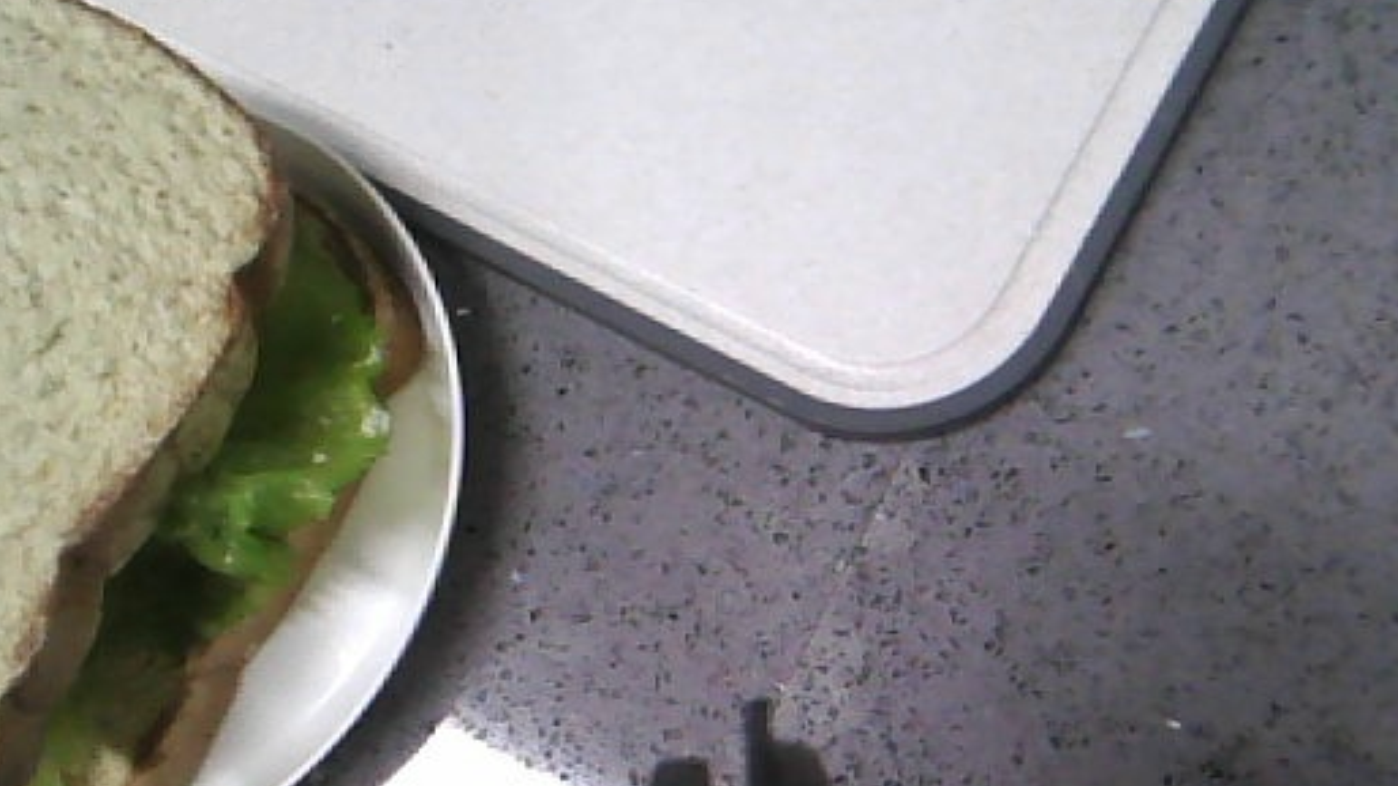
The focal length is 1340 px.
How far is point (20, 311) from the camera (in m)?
0.260
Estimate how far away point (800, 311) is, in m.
0.294
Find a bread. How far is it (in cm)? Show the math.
Pixel: (66, 205)
Edge pixels: (69, 1), (69, 678)
Size in pixels = 678 - 1 = 677 px
True size ≈ 13.5 cm
Distance from the camera = focal length · true size / size in pixels = 1340 · 13.5 / 677 = 26.7 cm
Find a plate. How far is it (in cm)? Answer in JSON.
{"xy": [333, 648], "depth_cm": 29.8}
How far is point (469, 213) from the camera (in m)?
0.313
